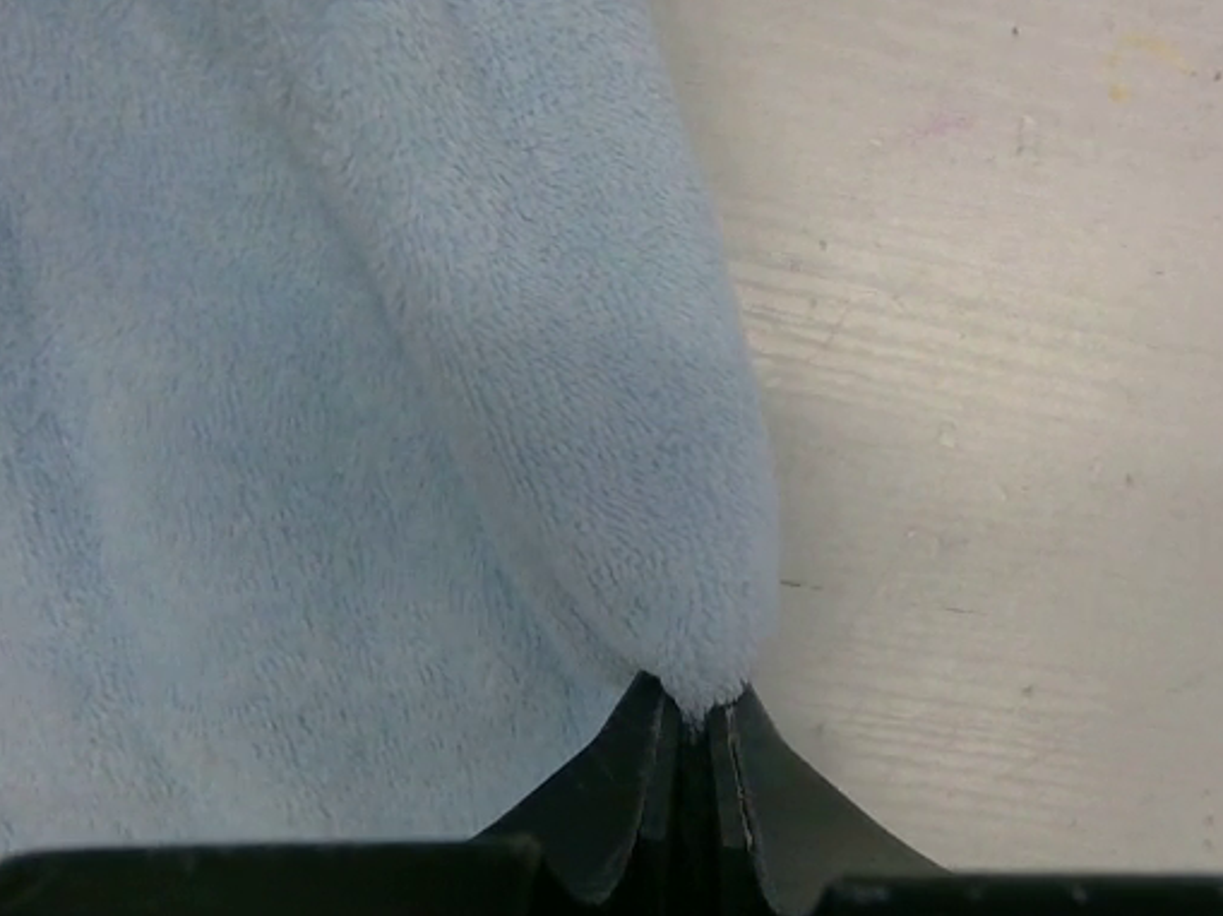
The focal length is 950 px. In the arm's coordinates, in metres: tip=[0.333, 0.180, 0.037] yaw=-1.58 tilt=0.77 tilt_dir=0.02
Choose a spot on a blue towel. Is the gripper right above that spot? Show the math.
Blue towel: at (339, 433)
Spot straight below the gripper: (700, 661)
Gap right in the picture ≈ -0.061 m
Gap up in the picture ≈ 0.040 m
Picture right, in the arm's axes = (cos(yaw), sin(yaw)) = (cos(-1.58), sin(-1.58)) = (-0.009, -1.000)
Picture up, in the arm's axes = (-sin(yaw), cos(yaw)) = (1.000, -0.009)
Move = gap right × picture right + gap up × picture up = -0.061 × (-0.009, -1.000) + 0.040 × (1.000, -0.009) = (0.041, 0.061) m
Target = tip + move = (0.333, 0.180) + (0.041, 0.061) = (0.374, 0.241) m
Length of the move = √(0.041² + 0.061²) = 0.073 m
Lined up (within 0.02 m)? 0.073 ≥ 0.02, so no
